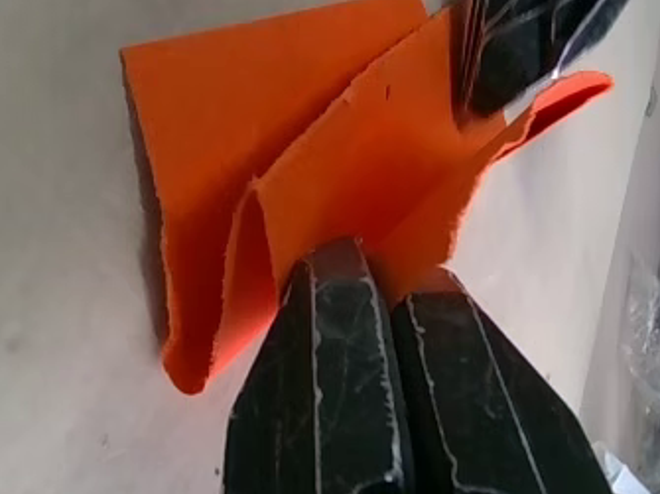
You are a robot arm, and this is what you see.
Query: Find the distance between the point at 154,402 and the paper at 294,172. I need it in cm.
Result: 3.6 cm
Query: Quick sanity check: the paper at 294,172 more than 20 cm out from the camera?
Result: No
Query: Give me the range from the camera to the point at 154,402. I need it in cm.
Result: 10.6 cm
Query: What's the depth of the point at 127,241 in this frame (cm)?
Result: 9.6 cm
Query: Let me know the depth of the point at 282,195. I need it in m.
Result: 0.105 m
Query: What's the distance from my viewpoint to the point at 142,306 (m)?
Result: 0.101 m
